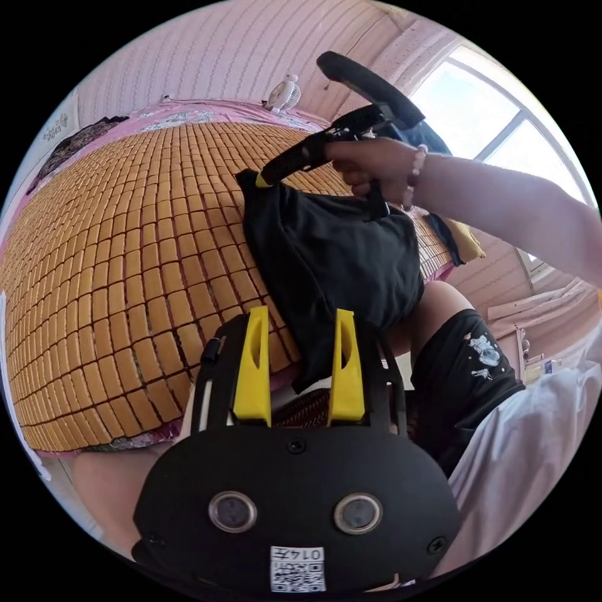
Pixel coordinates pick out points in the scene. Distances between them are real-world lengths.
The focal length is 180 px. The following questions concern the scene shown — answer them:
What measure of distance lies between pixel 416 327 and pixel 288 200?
1.094ft

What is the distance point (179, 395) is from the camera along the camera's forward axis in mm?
118

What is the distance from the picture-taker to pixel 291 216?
223 mm

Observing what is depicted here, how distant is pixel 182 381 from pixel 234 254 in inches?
5.65

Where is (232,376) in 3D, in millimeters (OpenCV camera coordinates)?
(-31, 31, 71)

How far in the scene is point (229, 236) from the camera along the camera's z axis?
0.197 m

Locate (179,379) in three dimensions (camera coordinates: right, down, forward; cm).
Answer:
(-10.7, 6.2, 12.3)

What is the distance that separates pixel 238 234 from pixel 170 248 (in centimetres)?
8.5

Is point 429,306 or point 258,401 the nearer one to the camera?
point 258,401

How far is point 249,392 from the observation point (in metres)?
0.066

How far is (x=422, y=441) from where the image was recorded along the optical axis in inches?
6.55

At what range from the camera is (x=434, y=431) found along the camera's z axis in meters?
0.162

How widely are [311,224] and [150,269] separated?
20.7 centimetres

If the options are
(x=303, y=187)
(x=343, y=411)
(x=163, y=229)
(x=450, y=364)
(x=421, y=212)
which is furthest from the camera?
(x=421, y=212)

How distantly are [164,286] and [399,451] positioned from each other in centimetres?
21.3

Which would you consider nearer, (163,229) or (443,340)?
(163,229)

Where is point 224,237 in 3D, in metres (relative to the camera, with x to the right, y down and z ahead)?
(-0.096, -0.085, 0.193)

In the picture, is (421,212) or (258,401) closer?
(258,401)

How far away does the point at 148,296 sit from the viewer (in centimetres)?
13.5

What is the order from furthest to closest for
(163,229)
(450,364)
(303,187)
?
(303,187), (450,364), (163,229)

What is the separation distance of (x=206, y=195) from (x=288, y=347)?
247mm

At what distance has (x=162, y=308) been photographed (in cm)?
13.8

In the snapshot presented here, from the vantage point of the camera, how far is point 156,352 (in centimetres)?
12.2
